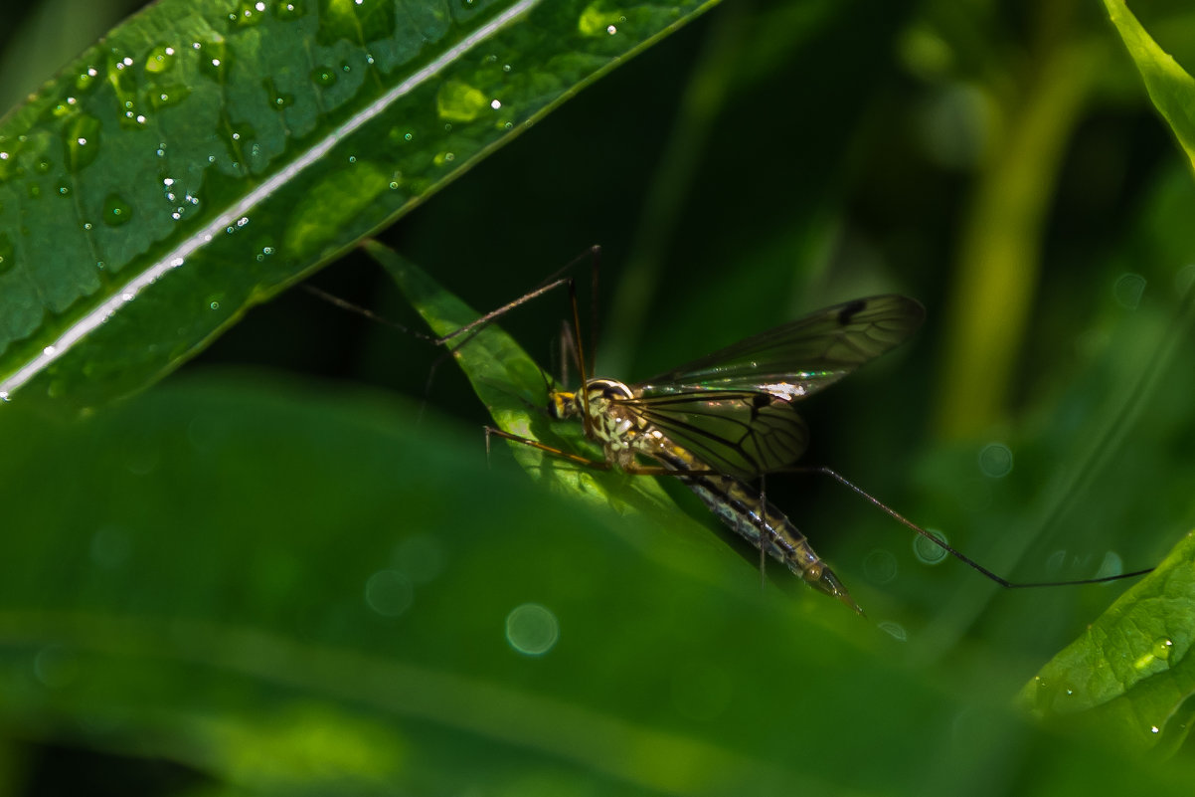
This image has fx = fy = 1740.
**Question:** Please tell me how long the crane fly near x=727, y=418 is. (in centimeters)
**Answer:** 4.1 cm

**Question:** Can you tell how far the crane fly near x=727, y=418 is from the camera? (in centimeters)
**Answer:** 8.0 cm

